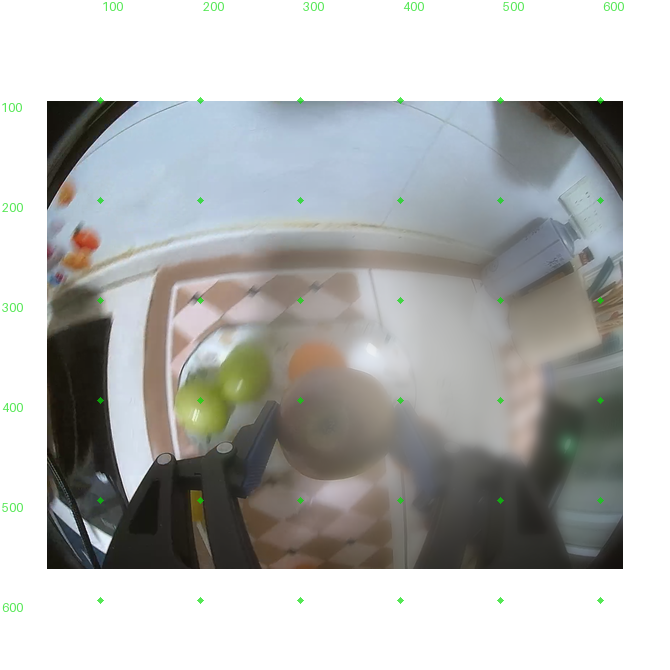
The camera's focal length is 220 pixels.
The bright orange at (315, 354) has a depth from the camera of twenty-one centimetres.
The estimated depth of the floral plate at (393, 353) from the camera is twenty-six centimetres.
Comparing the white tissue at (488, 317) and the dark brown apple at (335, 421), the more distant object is the white tissue.
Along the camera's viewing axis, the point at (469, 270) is thirty-seven centimetres out.
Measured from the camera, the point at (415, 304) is thirty-two centimetres away.
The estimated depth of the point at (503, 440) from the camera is thirty centimetres.
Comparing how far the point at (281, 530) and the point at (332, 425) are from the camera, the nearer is the point at (332, 425).
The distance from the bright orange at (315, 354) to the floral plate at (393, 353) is ten centimetres.
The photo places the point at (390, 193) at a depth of twenty-two centimetres.
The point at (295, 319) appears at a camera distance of twenty-seven centimetres.
